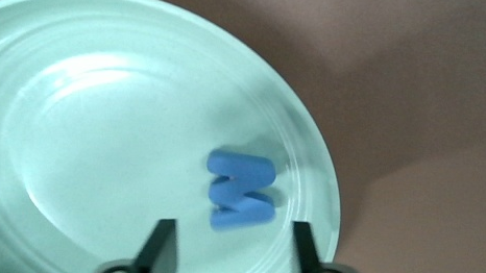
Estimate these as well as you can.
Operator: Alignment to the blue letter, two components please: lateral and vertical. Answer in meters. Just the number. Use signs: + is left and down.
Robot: [-0.003, -0.019]
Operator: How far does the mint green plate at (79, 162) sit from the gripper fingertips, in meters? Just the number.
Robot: 0.091
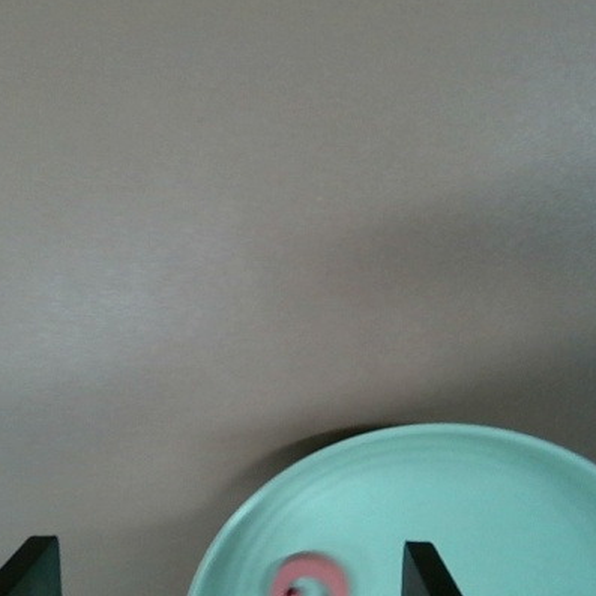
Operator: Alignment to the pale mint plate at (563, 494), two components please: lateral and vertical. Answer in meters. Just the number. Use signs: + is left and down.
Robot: [-0.123, -0.002]
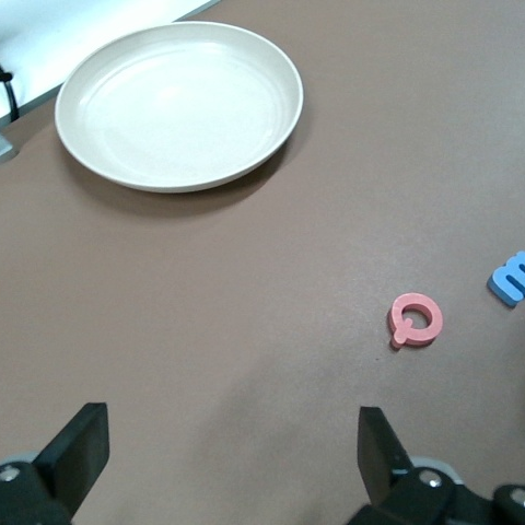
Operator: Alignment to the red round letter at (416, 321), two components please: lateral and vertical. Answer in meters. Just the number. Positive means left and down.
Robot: [-0.110, -0.018]
